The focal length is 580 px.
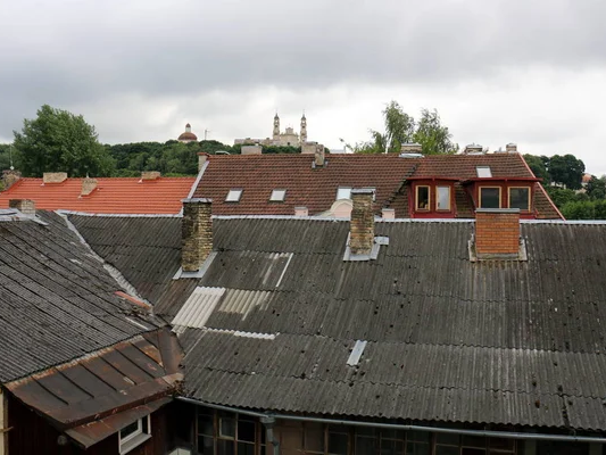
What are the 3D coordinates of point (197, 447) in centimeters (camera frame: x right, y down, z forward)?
(-194, 404, 1073)

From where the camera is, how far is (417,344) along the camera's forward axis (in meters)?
10.6

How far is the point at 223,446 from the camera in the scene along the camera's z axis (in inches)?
415

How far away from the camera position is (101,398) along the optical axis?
8.49 meters

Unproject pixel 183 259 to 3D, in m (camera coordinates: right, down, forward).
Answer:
(-2.78, 0.75, 13.62)

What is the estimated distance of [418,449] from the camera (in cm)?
946

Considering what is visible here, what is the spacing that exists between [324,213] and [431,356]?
14628mm

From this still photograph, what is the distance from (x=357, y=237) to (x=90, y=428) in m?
7.00

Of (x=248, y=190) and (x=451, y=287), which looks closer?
(x=451, y=287)

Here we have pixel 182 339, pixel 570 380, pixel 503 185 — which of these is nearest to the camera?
pixel 570 380

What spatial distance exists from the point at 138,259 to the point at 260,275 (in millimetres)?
3361

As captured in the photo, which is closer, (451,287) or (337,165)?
(451,287)

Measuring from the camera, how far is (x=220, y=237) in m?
14.6

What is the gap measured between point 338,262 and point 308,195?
41.7 feet

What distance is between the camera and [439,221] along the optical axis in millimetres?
13815

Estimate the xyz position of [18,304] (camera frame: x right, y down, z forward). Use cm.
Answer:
(-469, 127, 972)

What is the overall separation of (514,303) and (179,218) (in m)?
8.79

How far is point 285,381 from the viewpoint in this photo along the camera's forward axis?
9.98m

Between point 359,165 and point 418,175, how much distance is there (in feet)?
9.06

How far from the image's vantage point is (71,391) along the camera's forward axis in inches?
322

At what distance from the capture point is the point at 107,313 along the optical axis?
11.1 m

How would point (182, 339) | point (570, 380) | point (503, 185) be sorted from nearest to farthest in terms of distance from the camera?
1. point (570, 380)
2. point (182, 339)
3. point (503, 185)

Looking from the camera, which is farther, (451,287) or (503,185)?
(503,185)
